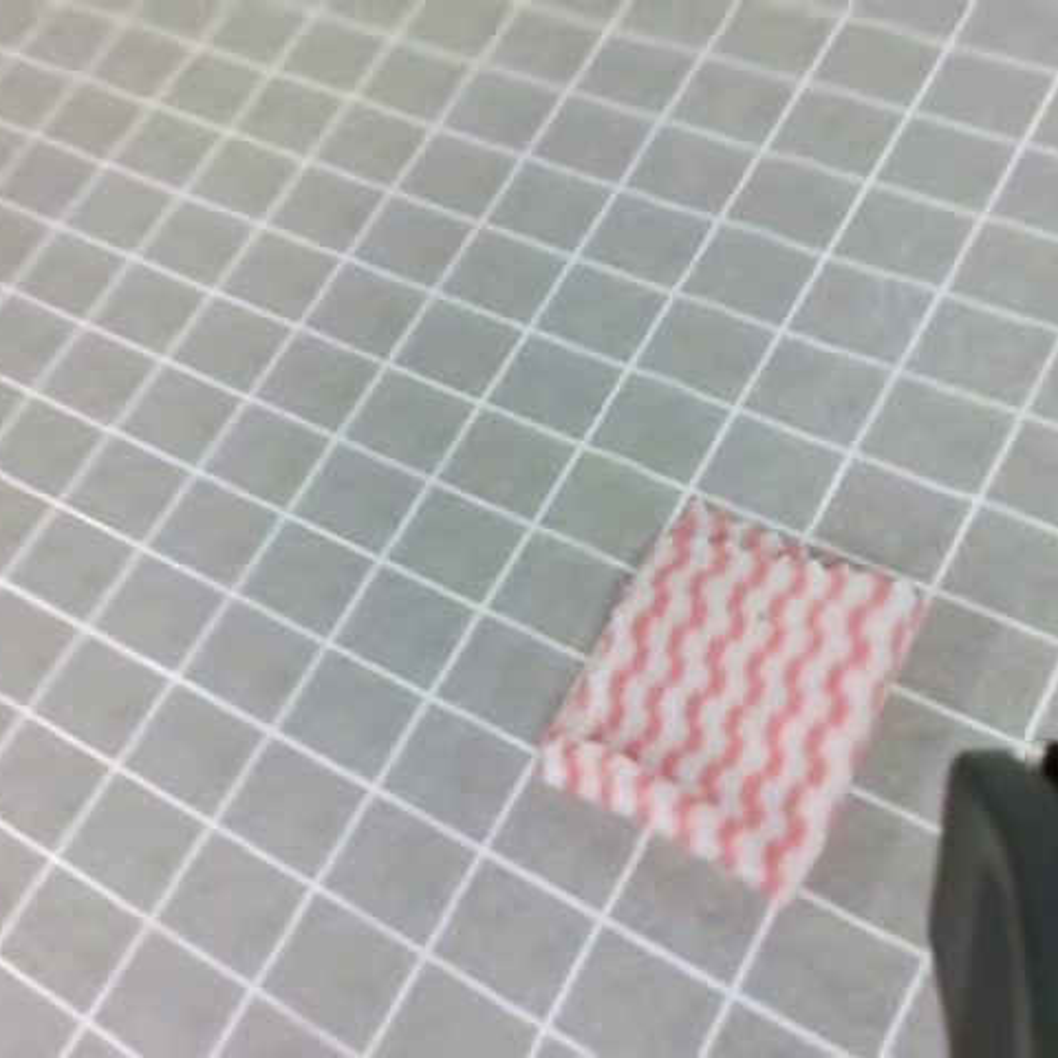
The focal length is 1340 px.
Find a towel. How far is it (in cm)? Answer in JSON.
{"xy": [741, 695], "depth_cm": 46.6}
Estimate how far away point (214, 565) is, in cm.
53.7
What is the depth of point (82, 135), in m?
0.66
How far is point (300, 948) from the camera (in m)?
0.46
